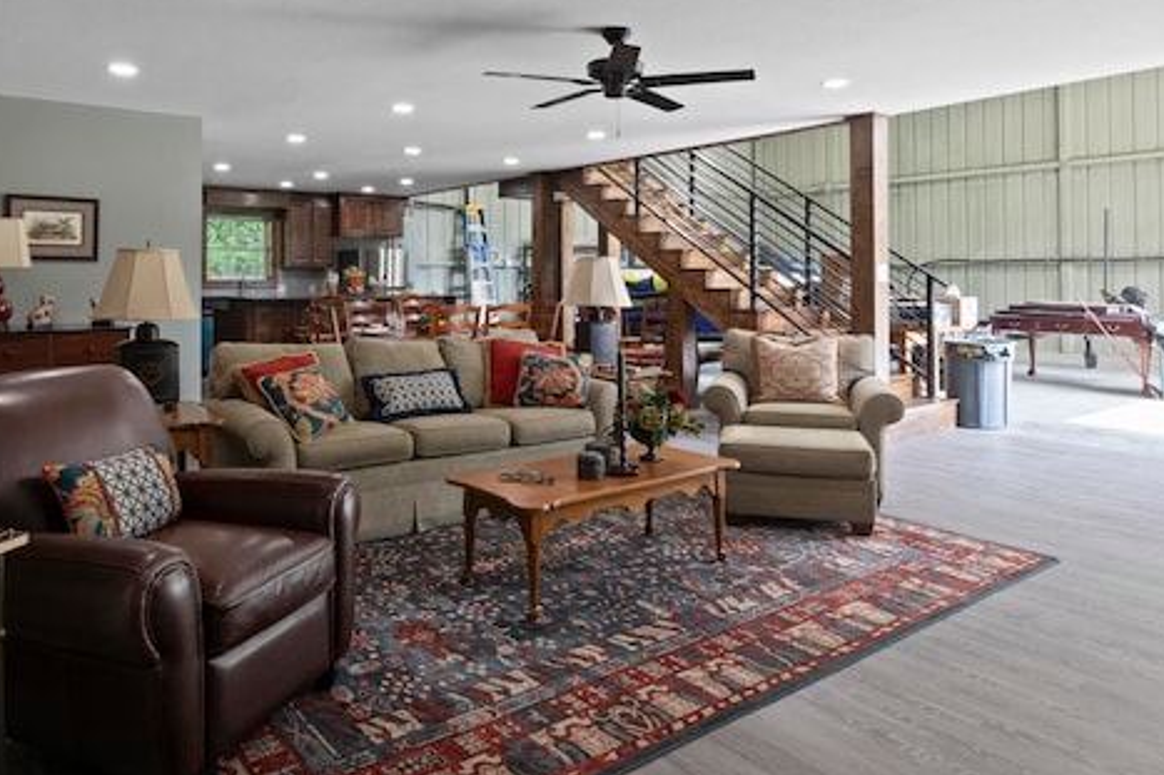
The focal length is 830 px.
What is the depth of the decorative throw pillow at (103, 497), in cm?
232.6
